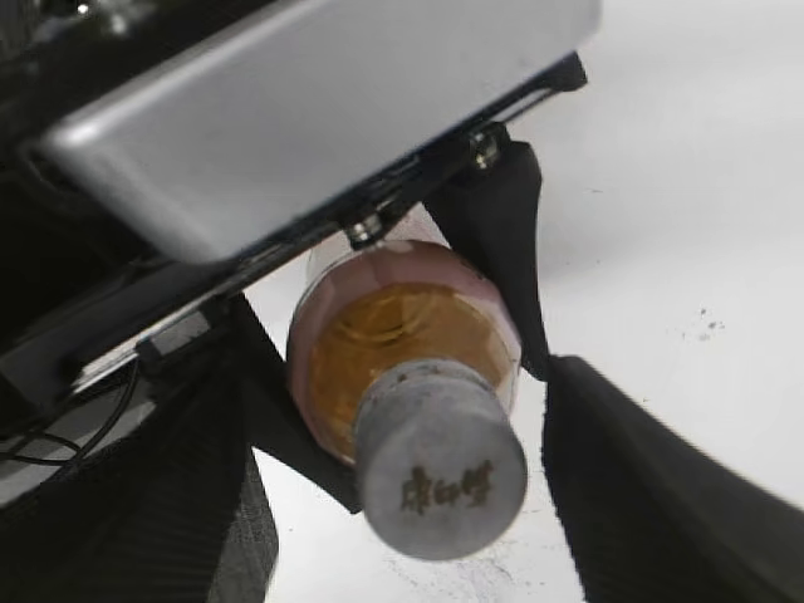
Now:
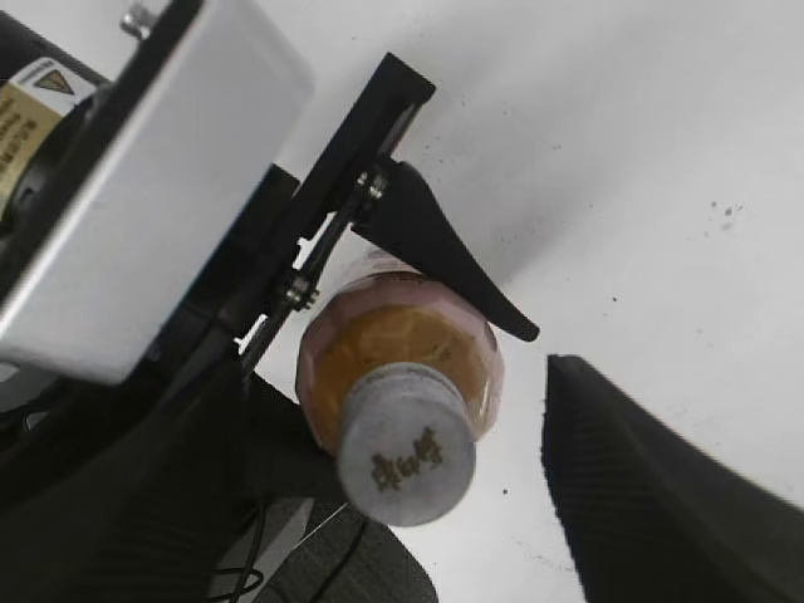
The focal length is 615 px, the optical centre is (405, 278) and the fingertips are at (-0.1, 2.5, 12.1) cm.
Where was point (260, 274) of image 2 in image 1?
[353, 198]
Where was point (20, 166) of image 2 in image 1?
out of view
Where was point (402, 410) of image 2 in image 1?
[471, 429]
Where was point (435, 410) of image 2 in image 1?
[506, 445]
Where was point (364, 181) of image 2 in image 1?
[477, 144]
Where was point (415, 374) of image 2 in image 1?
[480, 387]
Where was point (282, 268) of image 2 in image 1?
[364, 199]
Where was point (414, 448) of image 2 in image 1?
[463, 476]
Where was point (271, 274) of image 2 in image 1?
[356, 201]
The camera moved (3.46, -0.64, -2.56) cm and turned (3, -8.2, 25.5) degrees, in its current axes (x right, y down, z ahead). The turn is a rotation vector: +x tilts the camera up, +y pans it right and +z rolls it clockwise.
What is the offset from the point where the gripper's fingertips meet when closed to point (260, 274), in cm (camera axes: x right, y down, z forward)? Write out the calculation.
Match in image 1: (353, 198)
Lens distortion: small
Corrected for the turn = (353, 198) rotated by (-3, 8.2, -25.5) degrees = (416, 241)
Disparity in x = 416 − 260 = 156 px
Pixels from centre = 416 − 405 = 11 px
Depth = (focal length × move right − pixels from centre × move ahead) ÷ disparity = (615 × 3.46 − 11 × (-2.56)) ÷ 156 = (2127.9 − (-28.16)) ÷ 156 = 2156.06 ÷ 156 = 13.8 cm
Right of the camera = (x − centre x) × depth ÷ focal length = (260 − 405) × 13.8 ÷ 615 = -3.3 cm
Down from the camera = (y − centre y) × depth ÷ focal length = (274 − 278) × 13.8 ÷ 615 = -0.1 cm
From the fingertips = (right, down, depth) − fingertips = (-3.3, -0.1, 13.8) − (-0.1, 2.5, 12.1) = (-3.2, -2.6, 1.7) cm
Between the fingers? no
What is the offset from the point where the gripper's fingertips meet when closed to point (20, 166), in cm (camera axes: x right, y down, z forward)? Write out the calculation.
Match in image 1: out of view, so can't triangulate
Estimated depth ≈ 14.6 cm
Right of the camera ≈ -9.0 cm
Down from the camera ≈ -2.6 cm
From the fingertips = (right, down, depth) − fingertips = (-9.0, -2.6, 14.6) − (-0.1, 2.5, 12.1) = (-8.9, -5.1, 2.5) cm
Between the fingers? no
